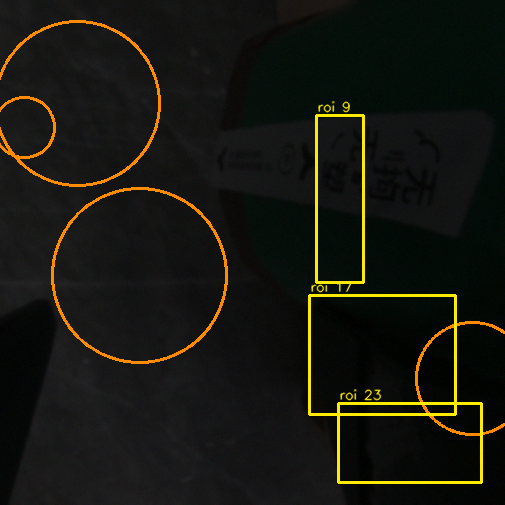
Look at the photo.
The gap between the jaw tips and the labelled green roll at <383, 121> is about 86 mm.
